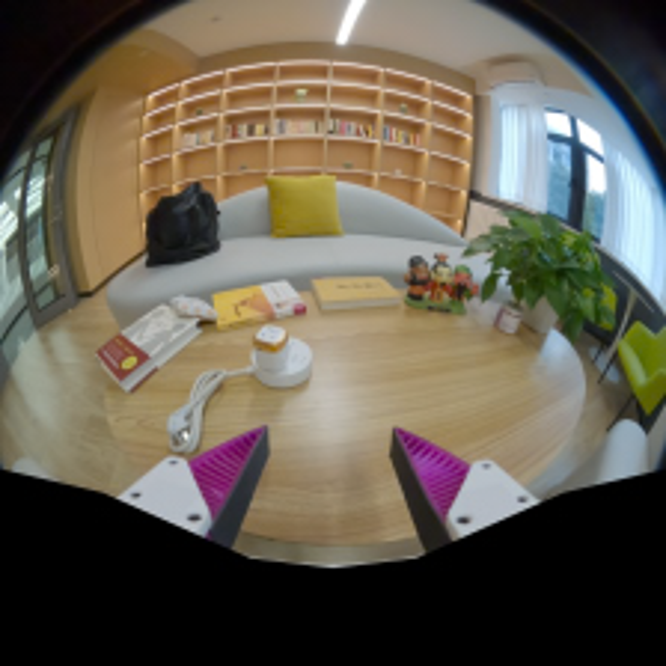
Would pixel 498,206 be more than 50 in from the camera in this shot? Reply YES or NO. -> YES
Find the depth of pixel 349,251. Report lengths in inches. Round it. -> roughly 46 in
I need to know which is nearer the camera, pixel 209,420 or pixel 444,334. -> pixel 209,420
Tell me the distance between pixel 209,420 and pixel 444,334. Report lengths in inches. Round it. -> roughly 19 in
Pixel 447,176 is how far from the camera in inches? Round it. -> roughly 104 in
